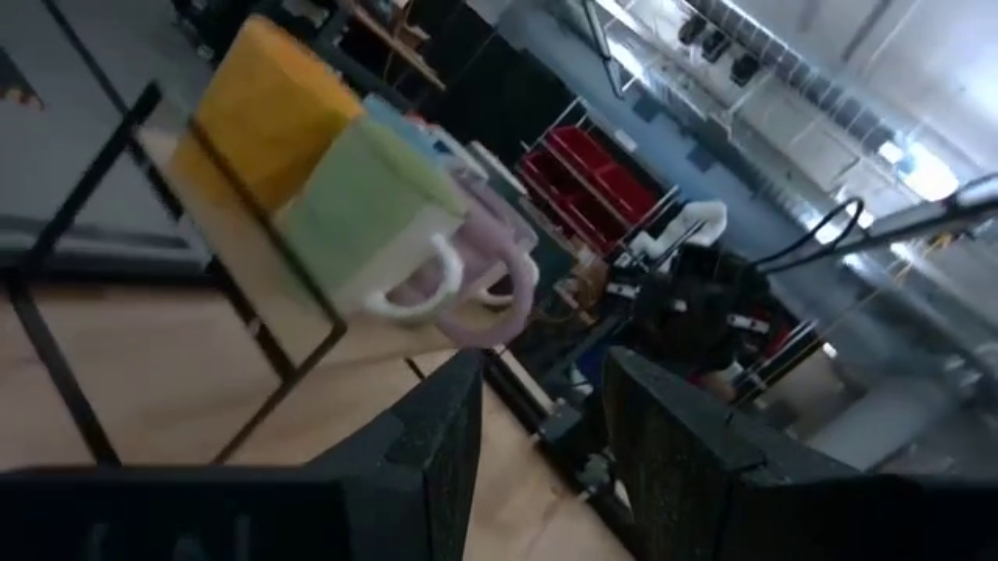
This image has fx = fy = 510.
To be level with the white handle @ (379, 306), the gripper must still advance 180 millimetres.
Relative to the end effector, the white handle @ (379, 306) falls on the left.
The approach depth from the fingertips to the mug @ (371, 218) is about 167 millimetres.
